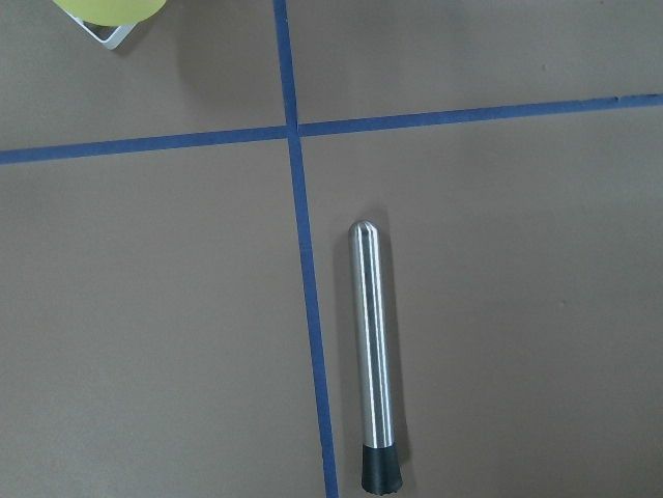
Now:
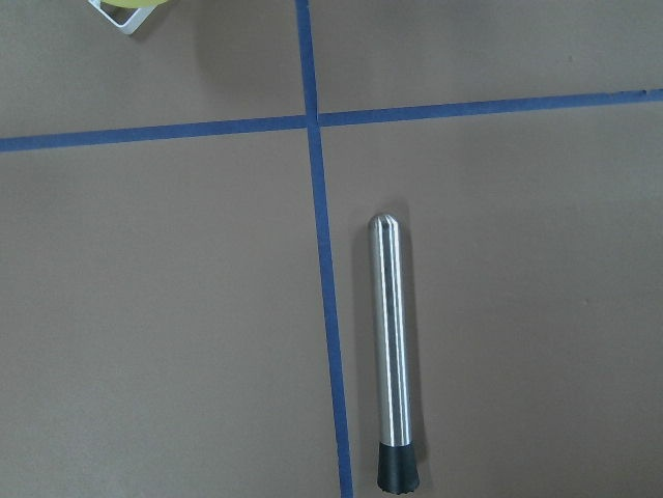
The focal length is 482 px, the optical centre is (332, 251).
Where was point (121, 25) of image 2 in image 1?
[104, 40]
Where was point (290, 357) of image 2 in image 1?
[274, 362]
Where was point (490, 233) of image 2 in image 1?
[468, 238]
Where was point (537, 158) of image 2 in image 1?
[512, 164]
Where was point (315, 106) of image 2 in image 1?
[295, 117]
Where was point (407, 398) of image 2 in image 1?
[389, 401]
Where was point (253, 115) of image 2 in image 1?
[234, 126]
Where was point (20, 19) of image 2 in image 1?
[5, 35]
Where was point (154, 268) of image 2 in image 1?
[140, 277]
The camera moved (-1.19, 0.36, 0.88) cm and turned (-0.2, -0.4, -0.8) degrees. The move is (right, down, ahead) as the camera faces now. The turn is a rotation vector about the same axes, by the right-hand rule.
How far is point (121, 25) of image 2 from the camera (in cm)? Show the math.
Match in image 1: (104, 40)
Lens distortion: small
With the camera's turn undone = (104, 40) rotated by (0.2, 0.4, 0.8) degrees = (111, 36)
Parallax in y = 36 - 25 = 11 px
Pixels from centre = 36 - 251 = -215 px
Depth = (focal length · move down - pixels from centre · move ahead) / parallax = (482 · 0.36 - (-215) · 0.88) / 11 = (173.52 - (-189.2)) / 11 = 362.72 / 11 = 33.0 cm
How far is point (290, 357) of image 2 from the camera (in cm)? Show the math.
Match in image 1: (274, 362)
Lens distortion: small
With the camera's turn undone = (274, 362) rotated by (0.2, 0.4, 0.8) degrees = (276, 359)
Parallax in x = 276 - 290 = -14 px
Pixels from centre = 276 - 332 = -56 px
Depth = (focal length · move right - pixels from centre · move ahead) / parallax = (482 · (-1.19) - (-56) · 0.88) / (-14) = (-573.58 - (-49.28)) / (-14) = -524.3 / (-14) = 37.4 cm
